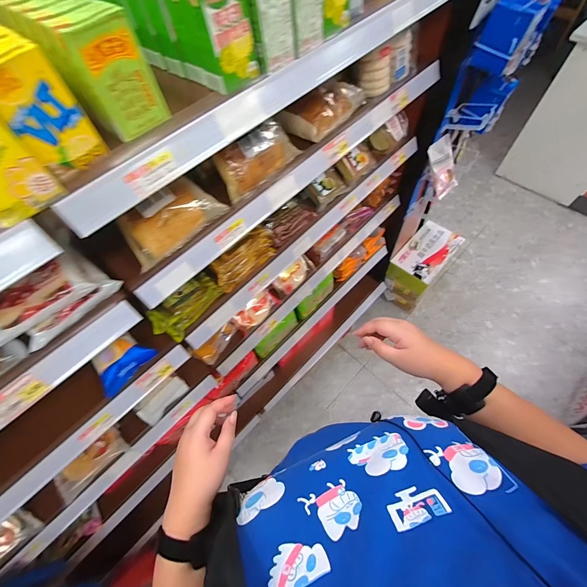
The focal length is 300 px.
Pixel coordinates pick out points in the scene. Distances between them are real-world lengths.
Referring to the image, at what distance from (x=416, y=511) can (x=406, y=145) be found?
0.960 metres

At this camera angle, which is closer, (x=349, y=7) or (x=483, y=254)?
(x=349, y=7)

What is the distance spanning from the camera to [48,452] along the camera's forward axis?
553mm

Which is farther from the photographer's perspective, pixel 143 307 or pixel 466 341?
pixel 466 341

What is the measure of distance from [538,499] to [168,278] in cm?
50.6

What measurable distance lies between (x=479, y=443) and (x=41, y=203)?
0.497 metres

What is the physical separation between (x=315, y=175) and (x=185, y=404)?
658 millimetres

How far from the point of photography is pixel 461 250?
1747mm

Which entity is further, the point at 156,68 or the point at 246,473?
the point at 246,473

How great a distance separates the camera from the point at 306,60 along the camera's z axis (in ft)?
1.487

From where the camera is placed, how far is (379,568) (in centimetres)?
21.5

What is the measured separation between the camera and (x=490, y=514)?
8.59 inches

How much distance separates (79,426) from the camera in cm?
57.0

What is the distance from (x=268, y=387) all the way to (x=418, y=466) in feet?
3.599

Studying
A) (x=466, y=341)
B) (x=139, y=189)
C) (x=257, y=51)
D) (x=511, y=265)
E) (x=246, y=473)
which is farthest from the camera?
(x=511, y=265)

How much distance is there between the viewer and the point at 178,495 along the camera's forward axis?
377mm

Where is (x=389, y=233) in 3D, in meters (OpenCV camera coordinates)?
(0.408, -0.254, 1.260)

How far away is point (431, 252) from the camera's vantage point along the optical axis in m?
1.436

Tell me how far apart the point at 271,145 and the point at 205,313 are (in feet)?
1.183

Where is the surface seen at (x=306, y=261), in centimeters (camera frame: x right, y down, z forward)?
(4.0, -10.0, 93.0)

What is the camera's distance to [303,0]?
0.395 m

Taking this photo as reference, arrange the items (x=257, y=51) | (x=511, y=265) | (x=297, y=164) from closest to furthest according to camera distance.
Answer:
(x=257, y=51)
(x=297, y=164)
(x=511, y=265)

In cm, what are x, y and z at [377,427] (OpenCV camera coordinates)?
(9.8, 15.7, 34.5)
